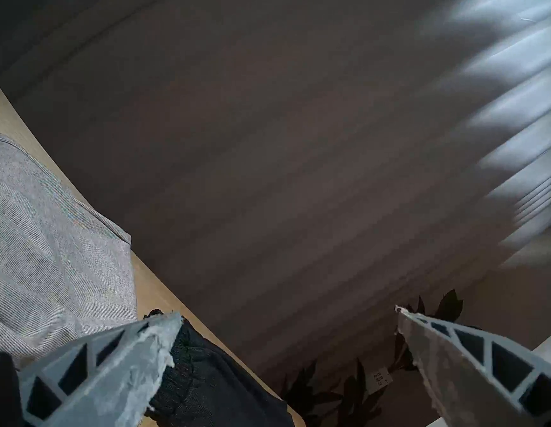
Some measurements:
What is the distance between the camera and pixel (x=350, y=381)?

approximately 50.3 in

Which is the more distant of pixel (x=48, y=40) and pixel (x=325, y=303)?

pixel (x=325, y=303)

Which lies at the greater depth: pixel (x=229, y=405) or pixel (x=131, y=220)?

pixel (x=131, y=220)

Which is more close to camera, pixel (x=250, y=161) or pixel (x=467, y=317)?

pixel (x=250, y=161)

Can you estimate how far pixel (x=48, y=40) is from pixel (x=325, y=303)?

approximately 53.9 in

